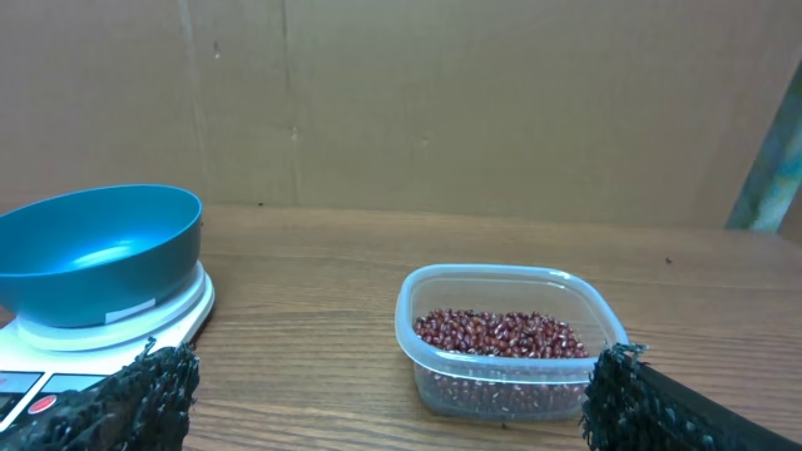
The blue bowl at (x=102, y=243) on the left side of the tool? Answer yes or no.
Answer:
Yes.
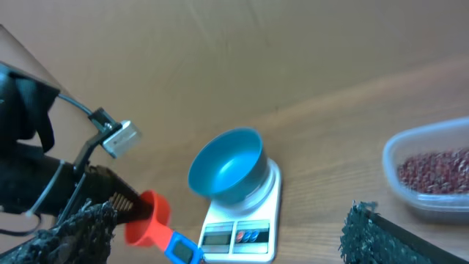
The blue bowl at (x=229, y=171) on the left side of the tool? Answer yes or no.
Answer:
Yes.
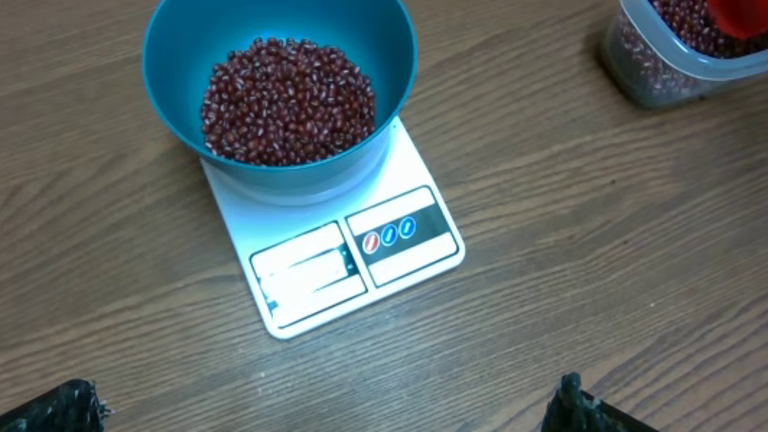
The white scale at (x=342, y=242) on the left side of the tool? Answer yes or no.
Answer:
No.
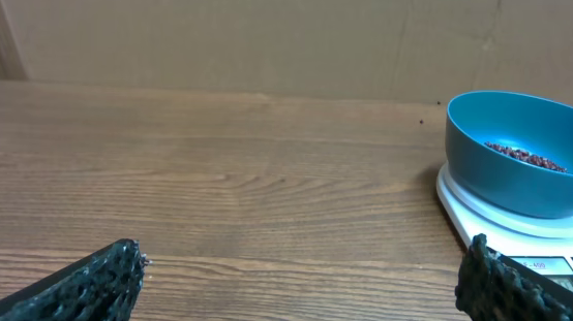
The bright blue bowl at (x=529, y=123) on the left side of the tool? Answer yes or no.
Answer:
No.
